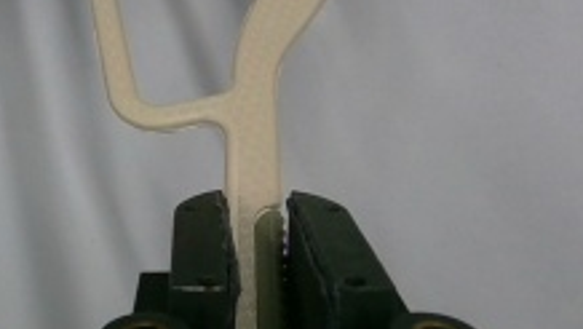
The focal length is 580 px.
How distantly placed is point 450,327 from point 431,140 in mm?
121

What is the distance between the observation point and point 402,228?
0.172 m

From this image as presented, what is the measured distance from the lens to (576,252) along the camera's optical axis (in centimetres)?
17.8

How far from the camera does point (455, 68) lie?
7.90 inches

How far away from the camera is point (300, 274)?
0.084 m

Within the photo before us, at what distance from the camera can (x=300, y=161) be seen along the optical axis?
0.177 metres

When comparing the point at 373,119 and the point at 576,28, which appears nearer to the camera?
the point at 373,119

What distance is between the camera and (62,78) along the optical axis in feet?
0.578

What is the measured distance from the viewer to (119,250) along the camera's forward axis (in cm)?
15.5

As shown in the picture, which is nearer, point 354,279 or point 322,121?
point 354,279

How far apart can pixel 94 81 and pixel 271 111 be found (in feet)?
0.317

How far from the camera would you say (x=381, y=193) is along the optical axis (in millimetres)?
176

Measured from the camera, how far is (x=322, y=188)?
174 millimetres

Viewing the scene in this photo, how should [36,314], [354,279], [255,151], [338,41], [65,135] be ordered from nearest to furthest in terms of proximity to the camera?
[354,279], [255,151], [36,314], [65,135], [338,41]

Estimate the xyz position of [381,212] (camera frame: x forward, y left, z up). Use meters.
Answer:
(0.174, -0.025, -0.014)

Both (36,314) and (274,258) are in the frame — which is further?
(36,314)

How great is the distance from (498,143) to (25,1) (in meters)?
0.159

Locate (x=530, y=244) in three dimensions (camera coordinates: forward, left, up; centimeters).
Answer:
(17.7, -6.8, -2.3)

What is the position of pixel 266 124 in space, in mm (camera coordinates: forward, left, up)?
(100, 5, 7)

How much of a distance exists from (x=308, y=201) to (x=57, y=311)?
0.087 metres

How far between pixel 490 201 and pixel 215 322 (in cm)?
12.9

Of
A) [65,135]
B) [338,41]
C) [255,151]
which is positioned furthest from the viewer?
[338,41]

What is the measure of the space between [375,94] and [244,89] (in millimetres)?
96
